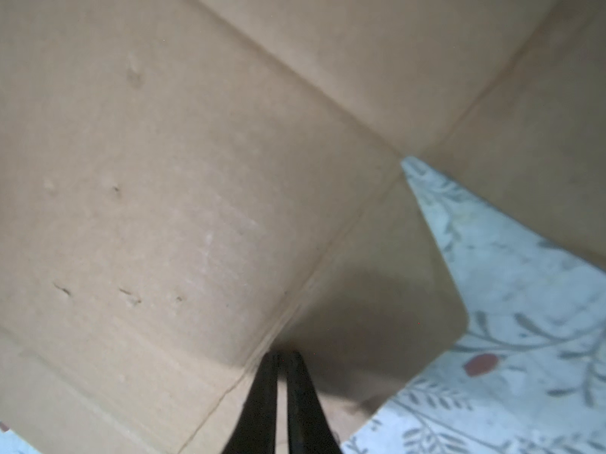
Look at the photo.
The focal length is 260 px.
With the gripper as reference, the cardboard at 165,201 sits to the left.
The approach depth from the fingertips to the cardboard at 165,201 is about 0.7 inches.
